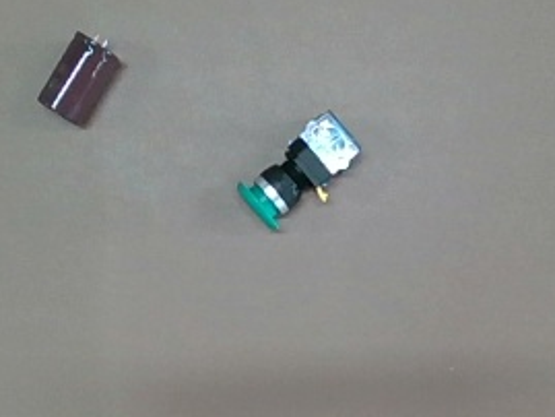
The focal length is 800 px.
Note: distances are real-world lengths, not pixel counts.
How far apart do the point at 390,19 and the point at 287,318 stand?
208 mm

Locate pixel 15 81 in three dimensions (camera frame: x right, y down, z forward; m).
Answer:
(-0.171, -0.081, 0.547)

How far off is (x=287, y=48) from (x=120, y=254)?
0.575 ft

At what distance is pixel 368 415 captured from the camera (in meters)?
0.534

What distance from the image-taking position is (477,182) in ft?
1.753

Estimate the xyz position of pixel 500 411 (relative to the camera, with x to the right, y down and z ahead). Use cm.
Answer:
(15.4, 13.9, 53.1)

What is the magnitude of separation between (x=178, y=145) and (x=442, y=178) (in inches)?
6.94

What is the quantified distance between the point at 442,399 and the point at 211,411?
15.9cm

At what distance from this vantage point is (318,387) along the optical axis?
53.6 centimetres

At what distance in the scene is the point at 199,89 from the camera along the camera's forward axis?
0.542 meters

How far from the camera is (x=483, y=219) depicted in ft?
1.751

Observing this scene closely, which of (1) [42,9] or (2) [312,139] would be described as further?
(1) [42,9]

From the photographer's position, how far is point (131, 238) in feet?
1.780

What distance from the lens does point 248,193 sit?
51.3 cm

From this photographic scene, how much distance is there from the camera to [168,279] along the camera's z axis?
21.29 inches

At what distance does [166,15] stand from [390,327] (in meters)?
0.252

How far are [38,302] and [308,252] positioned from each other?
7.30 inches

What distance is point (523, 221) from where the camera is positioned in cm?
53.3

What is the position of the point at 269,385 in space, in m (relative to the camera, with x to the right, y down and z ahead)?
(-0.006, 0.120, 0.537)
